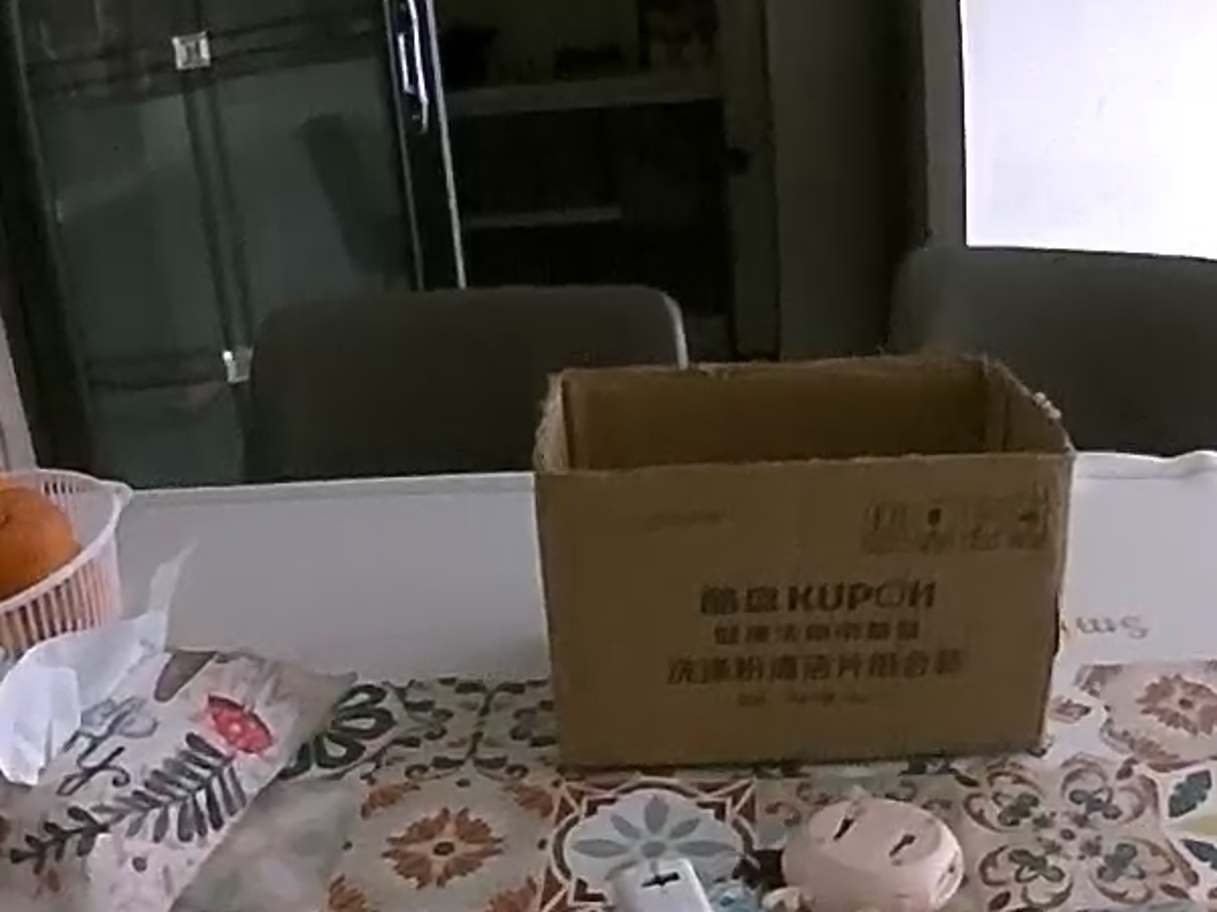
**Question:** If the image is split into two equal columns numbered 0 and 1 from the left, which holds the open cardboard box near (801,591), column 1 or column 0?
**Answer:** Column 1

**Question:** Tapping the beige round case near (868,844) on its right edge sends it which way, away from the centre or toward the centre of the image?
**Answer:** Toward the centre

